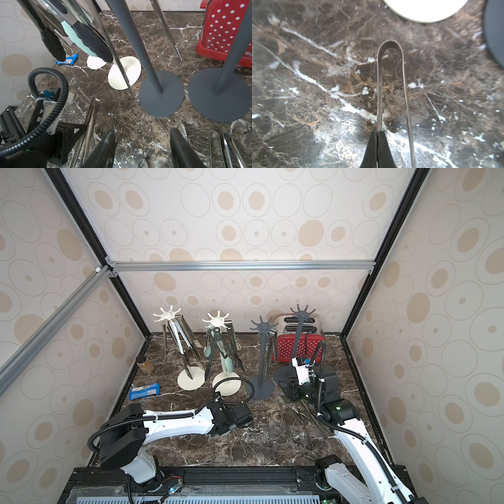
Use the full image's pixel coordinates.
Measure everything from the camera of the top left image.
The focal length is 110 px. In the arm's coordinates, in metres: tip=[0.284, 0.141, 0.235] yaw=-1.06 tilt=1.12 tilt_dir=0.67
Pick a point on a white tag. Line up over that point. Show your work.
White tag: pixel (48, 104)
Spot straight below the gripper: (172, 150)
Error right in the image ~ -0.233 m
Error up in the image ~ 0.071 m
Image right, in the arm's axes = (cos(yaw), sin(yaw)) = (cos(-1.06), sin(-1.06)) = (0.489, -0.872)
Image up, in the arm's axes = (-sin(yaw), cos(yaw)) = (0.872, 0.489)
Move = error right * image right + error up * image up = -0.233 * (0.489, -0.872) + 0.071 * (0.872, 0.489) = (-0.052, 0.238) m
Goal = tip + move = (0.284, 0.141) + (-0.052, 0.238) = (0.232, 0.379) m
Distance to move = sqrt((-0.052)**2 + 0.238**2) = 0.244 m
Lined up before moving (within 0.02 m)? 0.244 >= 0.02, so no
